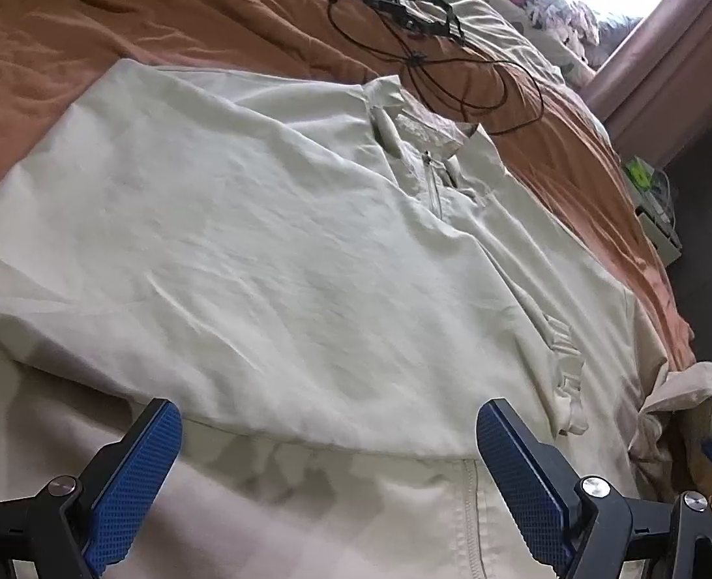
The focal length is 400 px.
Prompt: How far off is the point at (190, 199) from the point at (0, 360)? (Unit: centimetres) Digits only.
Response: 15.5

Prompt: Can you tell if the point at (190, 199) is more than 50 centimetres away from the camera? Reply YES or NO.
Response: NO

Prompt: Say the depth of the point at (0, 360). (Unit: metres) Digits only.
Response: 0.128

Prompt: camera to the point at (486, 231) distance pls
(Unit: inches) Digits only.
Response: 15.5

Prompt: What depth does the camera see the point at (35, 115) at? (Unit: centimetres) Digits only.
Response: 21.6

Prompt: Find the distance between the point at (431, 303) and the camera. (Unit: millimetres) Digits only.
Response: 297

